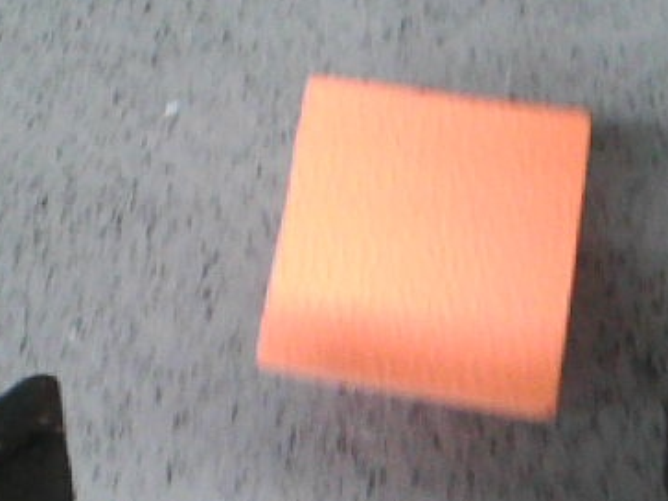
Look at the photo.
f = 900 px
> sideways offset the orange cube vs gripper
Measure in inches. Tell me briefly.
Estimate: 0.5 inches right.
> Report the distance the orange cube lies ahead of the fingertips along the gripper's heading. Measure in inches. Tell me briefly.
It's 2.7 inches.
